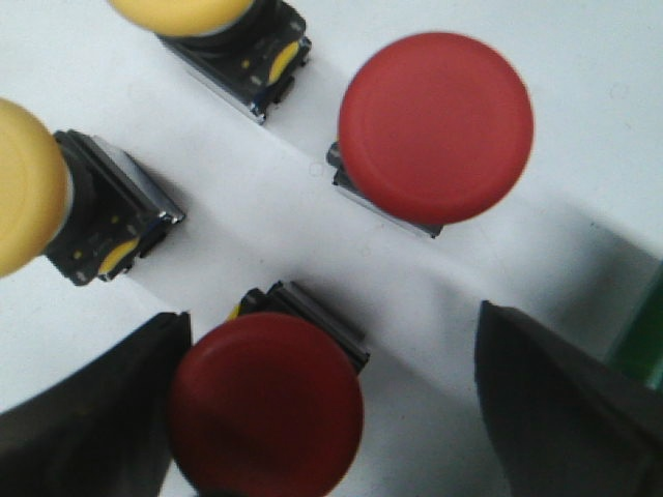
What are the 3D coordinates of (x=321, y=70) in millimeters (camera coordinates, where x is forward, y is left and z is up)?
(178, 4, 54)

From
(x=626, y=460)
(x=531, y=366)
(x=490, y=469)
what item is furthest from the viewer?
(x=490, y=469)

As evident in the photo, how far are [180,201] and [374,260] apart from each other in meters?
0.070

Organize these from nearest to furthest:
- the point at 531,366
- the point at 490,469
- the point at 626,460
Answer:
the point at 626,460, the point at 531,366, the point at 490,469

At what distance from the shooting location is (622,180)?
0.172m

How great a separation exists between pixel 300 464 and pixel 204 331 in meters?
0.087

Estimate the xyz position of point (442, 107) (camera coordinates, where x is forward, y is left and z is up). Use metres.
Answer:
(0.099, -0.021, 0.023)

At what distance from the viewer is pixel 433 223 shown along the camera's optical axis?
0.334 ft

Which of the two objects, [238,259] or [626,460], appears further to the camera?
[238,259]

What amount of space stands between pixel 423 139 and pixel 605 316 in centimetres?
11.1

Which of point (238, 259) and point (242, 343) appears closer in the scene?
point (242, 343)

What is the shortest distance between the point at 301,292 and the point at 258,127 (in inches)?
2.33

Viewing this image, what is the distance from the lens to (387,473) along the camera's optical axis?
168mm

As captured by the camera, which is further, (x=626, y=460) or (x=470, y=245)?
(x=470, y=245)

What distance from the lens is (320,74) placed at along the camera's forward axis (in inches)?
7.00

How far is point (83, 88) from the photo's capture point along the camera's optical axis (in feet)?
0.589

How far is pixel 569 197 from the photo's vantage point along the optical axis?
0.173m

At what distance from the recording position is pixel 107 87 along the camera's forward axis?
0.179 meters

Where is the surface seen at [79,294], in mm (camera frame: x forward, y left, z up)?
(176, 87, -24)

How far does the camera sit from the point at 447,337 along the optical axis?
0.171 metres

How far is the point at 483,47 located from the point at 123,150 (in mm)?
129

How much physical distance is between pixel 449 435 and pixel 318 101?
12.1 centimetres

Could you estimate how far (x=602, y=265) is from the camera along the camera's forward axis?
170 millimetres
